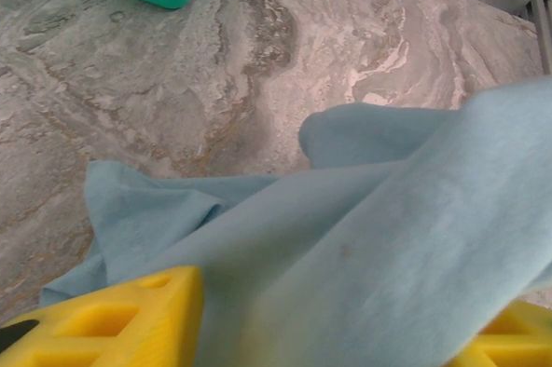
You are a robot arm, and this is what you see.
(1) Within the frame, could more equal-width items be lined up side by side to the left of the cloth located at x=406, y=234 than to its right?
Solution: Yes
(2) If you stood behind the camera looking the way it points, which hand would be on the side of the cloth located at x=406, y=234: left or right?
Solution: Right
